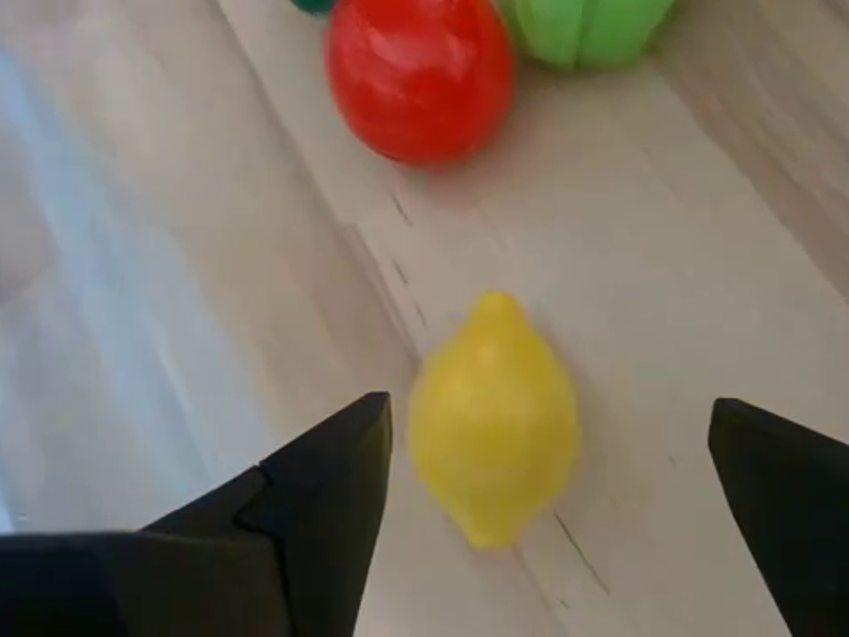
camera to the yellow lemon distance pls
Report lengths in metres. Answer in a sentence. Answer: The depth is 0.141 m.
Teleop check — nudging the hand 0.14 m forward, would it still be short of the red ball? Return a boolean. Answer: false
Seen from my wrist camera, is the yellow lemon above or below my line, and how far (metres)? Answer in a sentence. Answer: Moving 0.020 m down aligns it.
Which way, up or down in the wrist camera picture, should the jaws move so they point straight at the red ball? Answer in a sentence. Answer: Head up to aim at the red ball.
